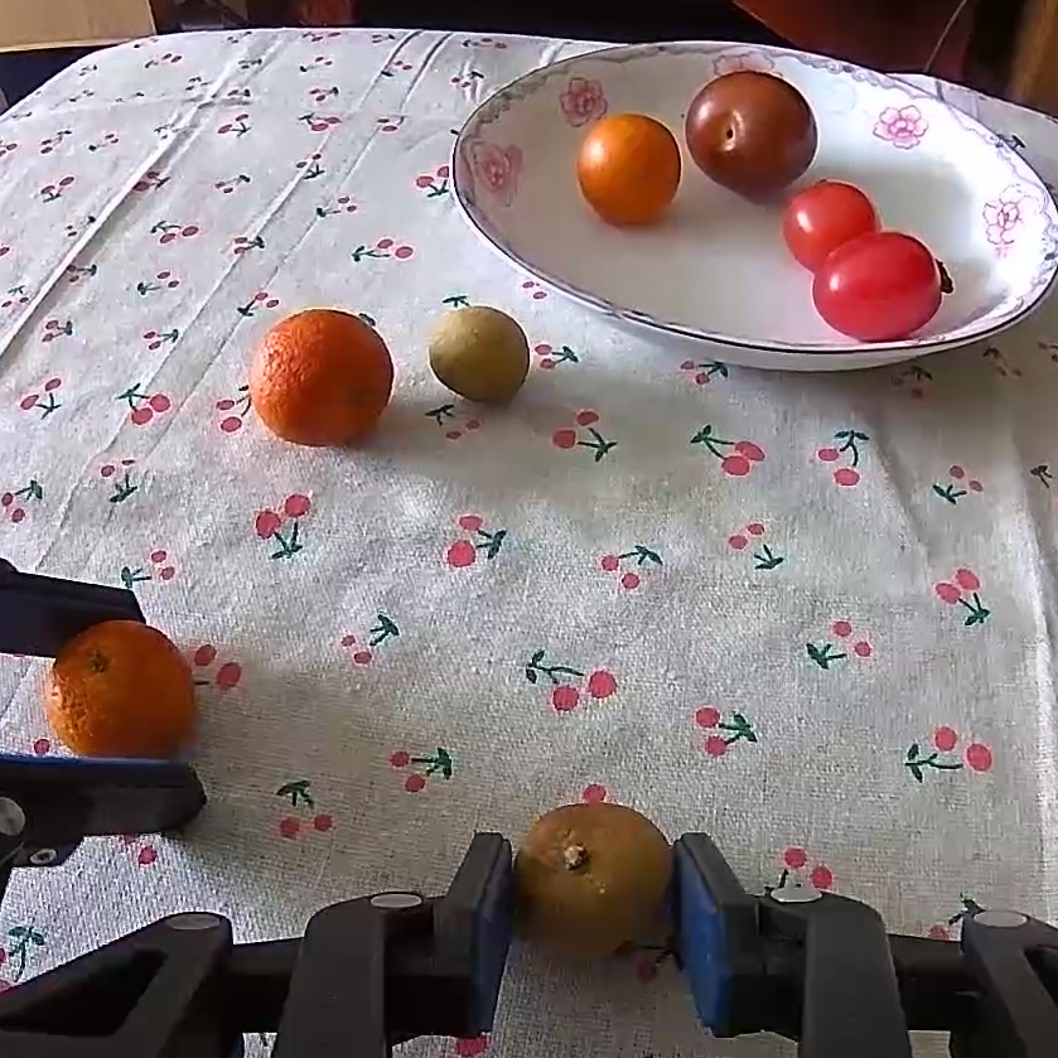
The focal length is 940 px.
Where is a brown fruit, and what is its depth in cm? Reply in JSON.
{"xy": [594, 877], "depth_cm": 12.9}
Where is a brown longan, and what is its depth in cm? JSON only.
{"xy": [477, 353], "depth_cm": 21.7}
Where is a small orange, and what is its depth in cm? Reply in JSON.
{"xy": [117, 687], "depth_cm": 15.7}
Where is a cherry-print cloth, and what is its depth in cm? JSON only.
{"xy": [846, 565], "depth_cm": 20.4}
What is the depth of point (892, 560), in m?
0.206
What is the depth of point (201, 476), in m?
0.212
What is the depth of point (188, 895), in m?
0.160
